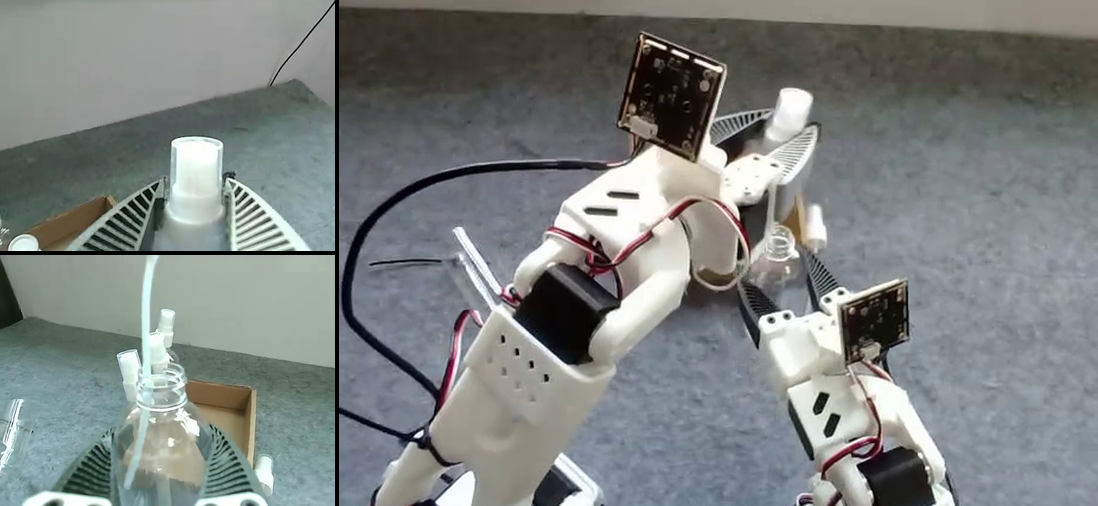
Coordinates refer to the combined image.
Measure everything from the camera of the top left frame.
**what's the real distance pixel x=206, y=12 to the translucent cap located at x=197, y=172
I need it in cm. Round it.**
Approx. 43 centimetres.

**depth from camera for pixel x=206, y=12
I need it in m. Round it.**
Approx. 0.50 metres.

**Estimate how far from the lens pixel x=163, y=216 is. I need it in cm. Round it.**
Approx. 12 centimetres.

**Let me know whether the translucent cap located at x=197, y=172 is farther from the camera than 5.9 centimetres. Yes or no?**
Yes.

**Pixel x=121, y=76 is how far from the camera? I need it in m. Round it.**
Approx. 0.49 metres.

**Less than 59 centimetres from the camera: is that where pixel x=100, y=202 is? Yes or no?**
Yes.

